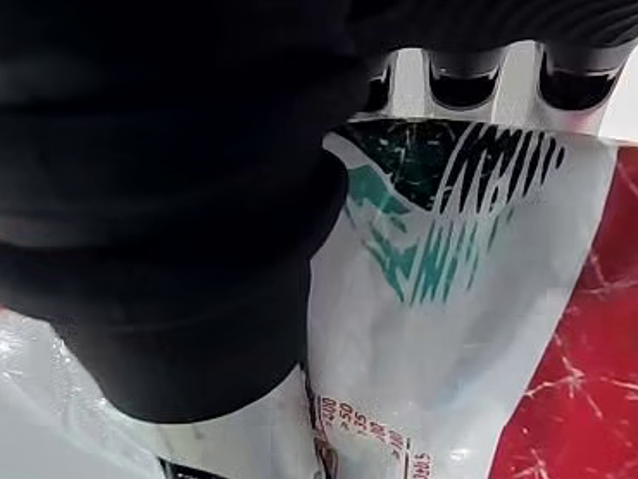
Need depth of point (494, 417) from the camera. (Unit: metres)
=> 0.073m
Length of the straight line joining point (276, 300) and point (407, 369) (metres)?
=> 0.028m
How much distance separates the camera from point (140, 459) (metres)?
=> 0.099m
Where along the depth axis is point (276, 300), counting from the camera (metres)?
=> 0.066m
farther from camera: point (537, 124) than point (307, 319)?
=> yes
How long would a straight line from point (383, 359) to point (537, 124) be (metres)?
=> 0.072m
